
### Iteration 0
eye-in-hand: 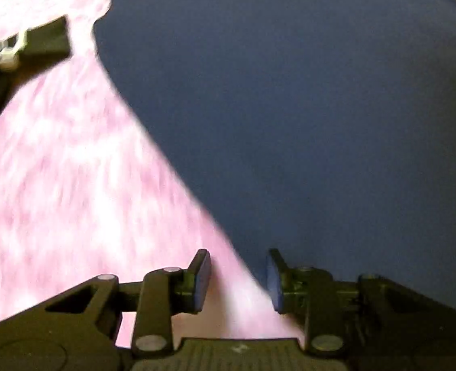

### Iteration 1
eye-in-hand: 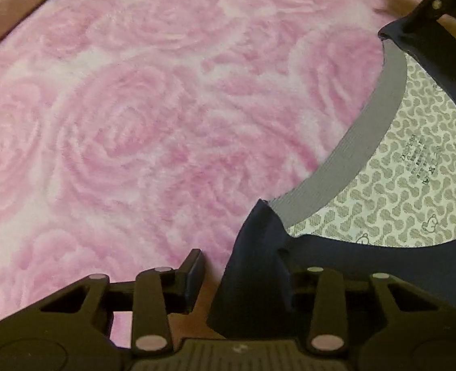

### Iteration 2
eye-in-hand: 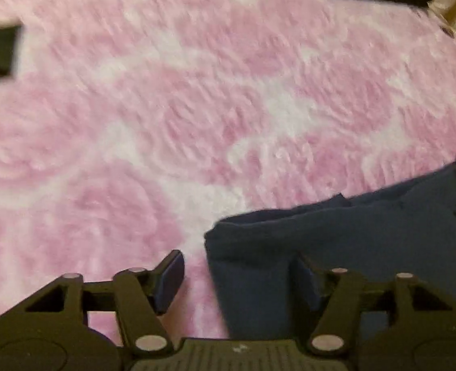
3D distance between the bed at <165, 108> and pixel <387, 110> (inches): 10.0
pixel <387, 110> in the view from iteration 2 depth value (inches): 12.4
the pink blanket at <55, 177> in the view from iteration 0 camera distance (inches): 7.9
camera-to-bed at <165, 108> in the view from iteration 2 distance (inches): 9.5
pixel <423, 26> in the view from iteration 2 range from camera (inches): 17.7
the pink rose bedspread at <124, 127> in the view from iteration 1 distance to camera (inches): 7.8
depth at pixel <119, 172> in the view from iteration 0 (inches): 7.8
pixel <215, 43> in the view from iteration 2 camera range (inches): 11.4
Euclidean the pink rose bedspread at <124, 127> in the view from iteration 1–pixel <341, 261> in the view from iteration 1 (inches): 6.5
